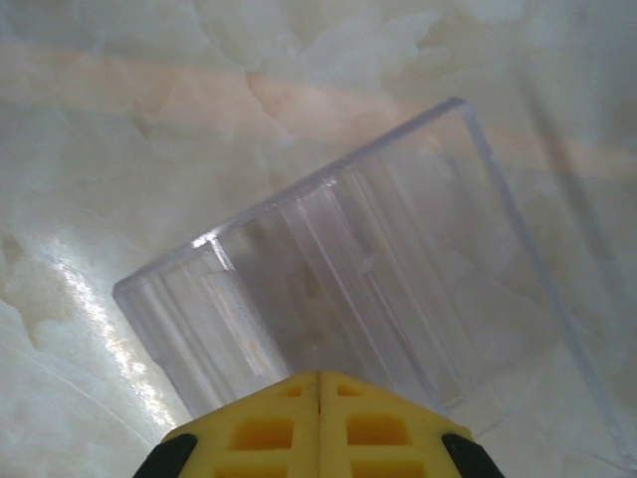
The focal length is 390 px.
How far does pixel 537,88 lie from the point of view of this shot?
14.5 cm
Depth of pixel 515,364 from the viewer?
15.7 cm
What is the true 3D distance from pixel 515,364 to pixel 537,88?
10.8 cm
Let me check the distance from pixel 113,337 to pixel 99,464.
5.5 cm
